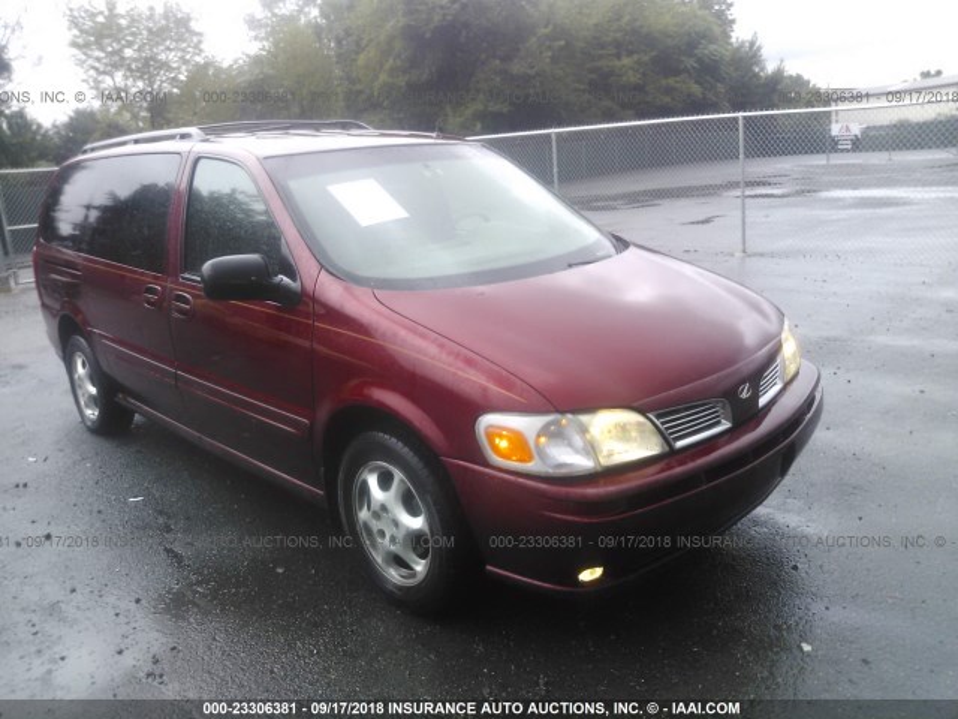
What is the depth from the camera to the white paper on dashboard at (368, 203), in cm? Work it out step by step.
Edge pixels: (326, 186), (408, 217)
Physical span across the view ≈ 38.8 cm
Apparent span = √((408 − 326)² + (217 − 186)²) = 88 px
Focal length ≈ 860 px
Distance from the camera = focal length × physical span ÷ apparent span = 860 × 38.8 ÷ 88 = 379.2 cm
